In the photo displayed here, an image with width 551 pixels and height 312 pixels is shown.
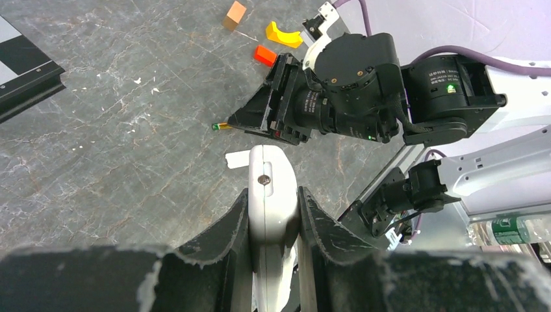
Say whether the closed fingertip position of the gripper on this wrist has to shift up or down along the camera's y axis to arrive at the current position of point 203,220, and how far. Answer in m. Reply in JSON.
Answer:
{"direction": "down", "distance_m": 0.066}

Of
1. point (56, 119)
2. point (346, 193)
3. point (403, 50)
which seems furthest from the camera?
point (403, 50)

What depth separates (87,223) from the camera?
0.302 meters

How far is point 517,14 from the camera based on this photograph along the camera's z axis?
574 millimetres

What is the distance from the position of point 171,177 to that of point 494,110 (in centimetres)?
36.4

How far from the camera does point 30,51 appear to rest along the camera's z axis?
292mm

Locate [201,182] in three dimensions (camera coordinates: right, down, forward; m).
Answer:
(-0.110, 0.036, 0.390)

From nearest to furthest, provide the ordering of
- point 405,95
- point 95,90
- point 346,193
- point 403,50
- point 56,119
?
1. point 405,95
2. point 56,119
3. point 95,90
4. point 346,193
5. point 403,50

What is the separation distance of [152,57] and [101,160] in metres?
0.172

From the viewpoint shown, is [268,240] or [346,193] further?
[346,193]

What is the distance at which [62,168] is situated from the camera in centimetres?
30.5

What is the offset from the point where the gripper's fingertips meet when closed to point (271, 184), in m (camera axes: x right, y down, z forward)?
(-0.001, -0.008, -0.038)

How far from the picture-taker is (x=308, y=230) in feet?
0.288

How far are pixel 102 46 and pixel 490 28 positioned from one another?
75.0 centimetres

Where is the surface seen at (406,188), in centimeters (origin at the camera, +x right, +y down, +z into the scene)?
(24.9, 6.2, 55.1)

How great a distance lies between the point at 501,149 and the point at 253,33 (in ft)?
1.532

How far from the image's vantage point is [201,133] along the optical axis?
1.360 ft

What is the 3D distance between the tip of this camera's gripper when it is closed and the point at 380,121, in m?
0.178

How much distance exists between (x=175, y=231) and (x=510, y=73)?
1.293ft

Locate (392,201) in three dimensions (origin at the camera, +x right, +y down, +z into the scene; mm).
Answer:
(229, 92, 571)

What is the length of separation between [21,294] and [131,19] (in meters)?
0.477

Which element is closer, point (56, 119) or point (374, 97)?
point (374, 97)

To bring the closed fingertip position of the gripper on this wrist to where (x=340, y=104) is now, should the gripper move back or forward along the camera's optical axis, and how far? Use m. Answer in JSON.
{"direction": "forward", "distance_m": 0.105}

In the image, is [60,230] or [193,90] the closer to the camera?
[60,230]

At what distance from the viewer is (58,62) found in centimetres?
33.7

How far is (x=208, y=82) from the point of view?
1.484ft

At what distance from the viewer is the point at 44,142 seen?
0.304m
